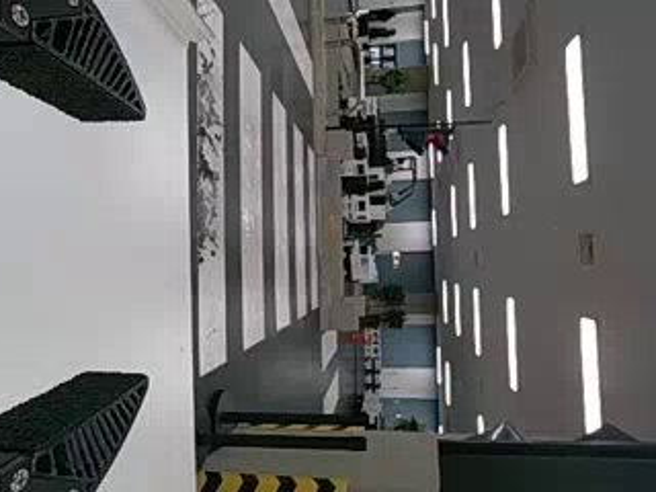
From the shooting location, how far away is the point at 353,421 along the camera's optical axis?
2.524m

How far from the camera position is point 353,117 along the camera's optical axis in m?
7.459

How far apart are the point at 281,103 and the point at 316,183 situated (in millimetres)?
2172

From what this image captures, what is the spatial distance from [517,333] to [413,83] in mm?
8436

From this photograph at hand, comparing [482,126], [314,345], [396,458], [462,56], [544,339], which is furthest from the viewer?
[462,56]

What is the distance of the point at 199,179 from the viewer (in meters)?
2.469

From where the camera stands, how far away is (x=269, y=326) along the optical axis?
12.593 feet

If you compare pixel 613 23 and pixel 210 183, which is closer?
pixel 210 183

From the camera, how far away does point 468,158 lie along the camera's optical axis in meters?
8.796

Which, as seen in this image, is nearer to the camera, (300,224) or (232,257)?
(232,257)

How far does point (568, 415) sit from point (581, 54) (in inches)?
129.61

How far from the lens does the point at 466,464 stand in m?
1.434

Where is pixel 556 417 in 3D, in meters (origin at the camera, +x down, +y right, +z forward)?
(1.757, 2.336, 4.636)

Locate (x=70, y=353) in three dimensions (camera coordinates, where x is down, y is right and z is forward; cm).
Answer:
(9.3, -22.2, 37.3)

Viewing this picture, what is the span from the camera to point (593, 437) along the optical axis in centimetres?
157.2

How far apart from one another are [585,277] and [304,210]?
3130mm

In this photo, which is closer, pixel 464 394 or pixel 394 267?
pixel 464 394

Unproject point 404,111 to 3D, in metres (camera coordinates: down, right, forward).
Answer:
(-3.688, 2.089, 12.270)

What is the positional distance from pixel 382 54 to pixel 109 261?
1325.2cm

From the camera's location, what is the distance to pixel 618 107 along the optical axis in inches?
129.32

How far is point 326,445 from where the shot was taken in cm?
212.5

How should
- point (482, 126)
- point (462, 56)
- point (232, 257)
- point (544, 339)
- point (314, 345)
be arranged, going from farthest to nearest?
1. point (462, 56)
2. point (482, 126)
3. point (314, 345)
4. point (544, 339)
5. point (232, 257)

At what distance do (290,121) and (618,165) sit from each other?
10.211 ft
